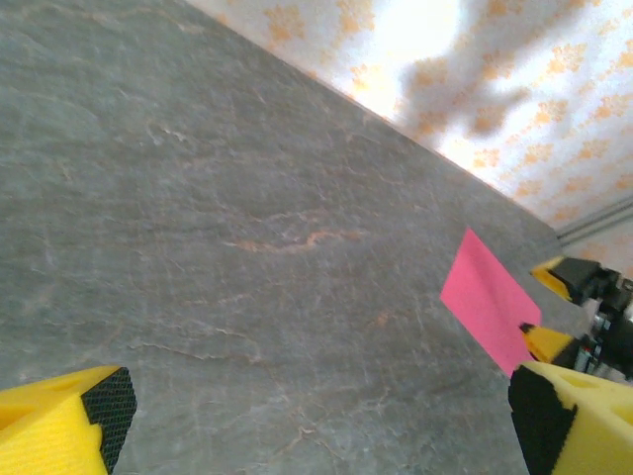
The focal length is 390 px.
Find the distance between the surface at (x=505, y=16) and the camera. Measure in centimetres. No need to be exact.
50 cm
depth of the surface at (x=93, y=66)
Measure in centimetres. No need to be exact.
35 cm
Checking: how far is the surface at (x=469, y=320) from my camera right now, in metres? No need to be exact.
0.51 m
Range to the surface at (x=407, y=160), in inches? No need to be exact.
24 in
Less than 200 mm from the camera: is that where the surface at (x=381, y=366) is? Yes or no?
no
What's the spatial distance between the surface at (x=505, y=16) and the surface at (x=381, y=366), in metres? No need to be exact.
0.47 m
